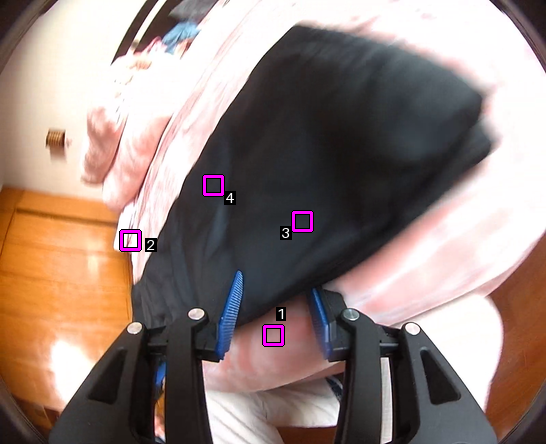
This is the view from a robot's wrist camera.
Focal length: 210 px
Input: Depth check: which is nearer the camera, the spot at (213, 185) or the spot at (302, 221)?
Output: the spot at (302, 221)
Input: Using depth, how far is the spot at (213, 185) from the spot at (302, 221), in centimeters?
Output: 11.6cm
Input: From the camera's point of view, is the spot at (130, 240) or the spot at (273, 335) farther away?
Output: the spot at (130, 240)
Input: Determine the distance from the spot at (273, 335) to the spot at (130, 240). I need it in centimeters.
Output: 108.0cm
